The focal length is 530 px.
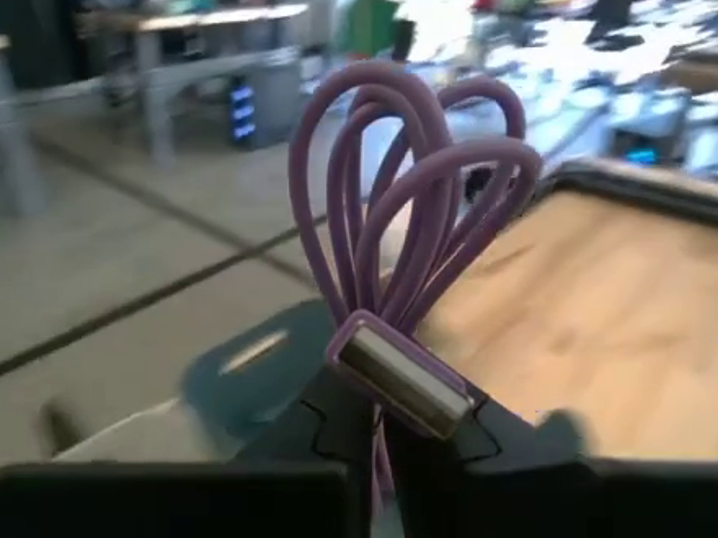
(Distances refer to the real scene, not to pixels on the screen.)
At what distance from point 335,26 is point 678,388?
481.3cm

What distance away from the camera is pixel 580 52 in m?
3.790

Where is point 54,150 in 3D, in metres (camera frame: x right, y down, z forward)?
(-2.116, -0.822, 3.538)

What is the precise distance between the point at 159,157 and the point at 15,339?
6.330 ft

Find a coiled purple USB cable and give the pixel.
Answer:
(416, 165)

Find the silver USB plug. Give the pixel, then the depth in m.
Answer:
(400,380), 0.071 m

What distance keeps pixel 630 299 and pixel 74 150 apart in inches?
151.85

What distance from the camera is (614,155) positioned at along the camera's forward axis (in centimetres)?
245.4

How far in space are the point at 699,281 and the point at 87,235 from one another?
8.366ft

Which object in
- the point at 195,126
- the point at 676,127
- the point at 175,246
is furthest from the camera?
the point at 195,126

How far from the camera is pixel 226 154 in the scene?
3535 millimetres

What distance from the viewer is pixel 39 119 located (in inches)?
162.60

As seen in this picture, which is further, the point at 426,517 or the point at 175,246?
the point at 175,246

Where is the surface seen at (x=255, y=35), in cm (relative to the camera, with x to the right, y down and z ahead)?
(-73.4, -165.1, 367.7)

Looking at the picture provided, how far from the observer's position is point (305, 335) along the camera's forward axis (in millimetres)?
373

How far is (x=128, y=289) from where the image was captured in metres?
2.083

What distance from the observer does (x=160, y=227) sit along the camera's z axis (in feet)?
8.453

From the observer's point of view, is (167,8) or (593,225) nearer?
(593,225)

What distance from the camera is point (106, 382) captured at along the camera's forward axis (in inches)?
64.20
